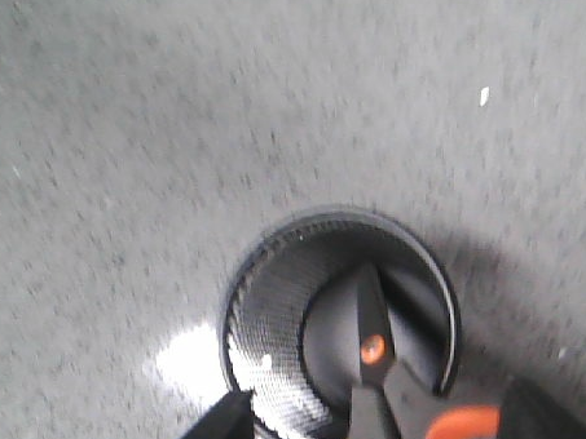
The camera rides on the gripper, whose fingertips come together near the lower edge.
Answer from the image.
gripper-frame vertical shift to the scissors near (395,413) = Down 0.036 meters
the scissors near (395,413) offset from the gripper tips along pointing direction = 0.058 meters
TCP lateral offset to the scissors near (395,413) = Right 0.005 meters
